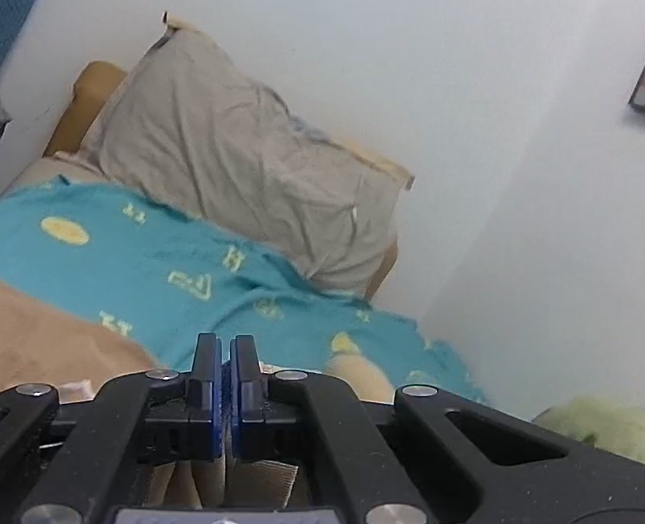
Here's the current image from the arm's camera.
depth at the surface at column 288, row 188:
116.4 centimetres
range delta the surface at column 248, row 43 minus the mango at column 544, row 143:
mango not found
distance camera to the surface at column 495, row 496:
6.8 centimetres
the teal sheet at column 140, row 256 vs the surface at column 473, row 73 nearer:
the teal sheet at column 140, row 256
